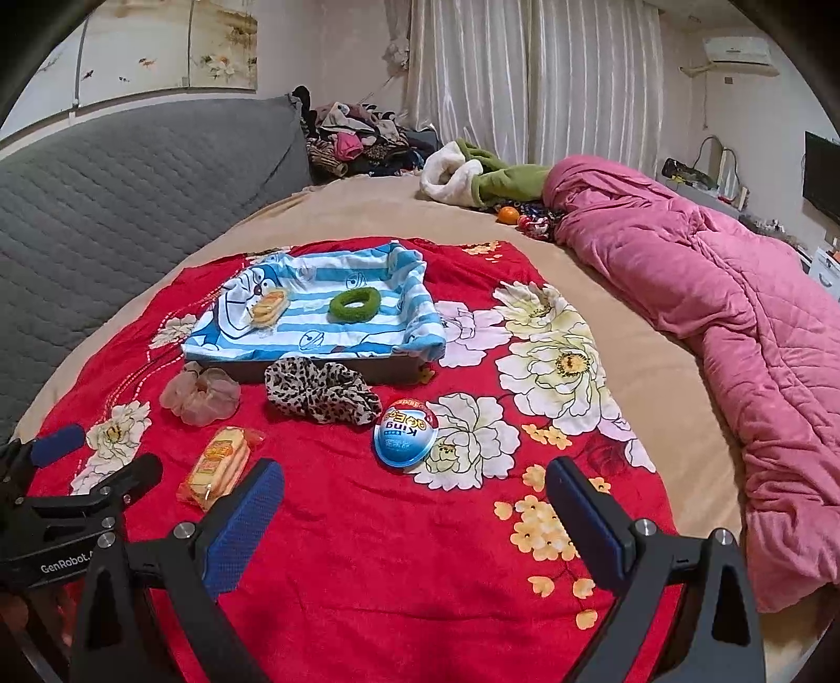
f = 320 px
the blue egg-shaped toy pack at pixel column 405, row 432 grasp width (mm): 50
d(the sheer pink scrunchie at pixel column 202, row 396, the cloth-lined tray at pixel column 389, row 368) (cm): 21.3
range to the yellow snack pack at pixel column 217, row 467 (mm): 225
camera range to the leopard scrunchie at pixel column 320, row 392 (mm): 292
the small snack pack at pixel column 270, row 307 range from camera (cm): 42.6
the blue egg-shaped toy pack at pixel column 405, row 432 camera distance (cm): 25.8
